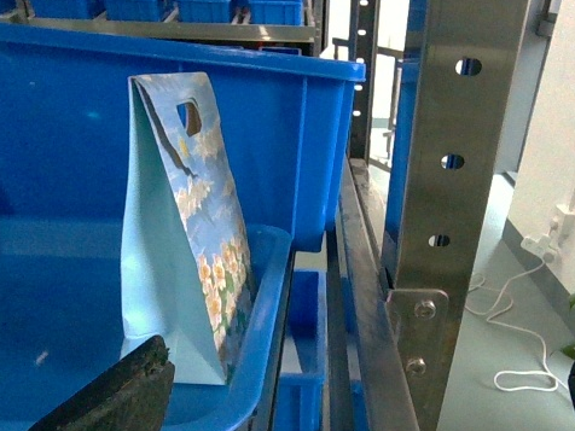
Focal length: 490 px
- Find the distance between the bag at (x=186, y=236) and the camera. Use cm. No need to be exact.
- 24 cm
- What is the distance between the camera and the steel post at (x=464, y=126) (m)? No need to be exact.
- 0.25 m
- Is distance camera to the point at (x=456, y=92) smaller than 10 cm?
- no
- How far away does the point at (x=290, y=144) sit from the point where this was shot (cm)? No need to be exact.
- 40 cm
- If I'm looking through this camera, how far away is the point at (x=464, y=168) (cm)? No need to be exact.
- 26 cm
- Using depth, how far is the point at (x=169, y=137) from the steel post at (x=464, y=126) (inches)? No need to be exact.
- 6 in
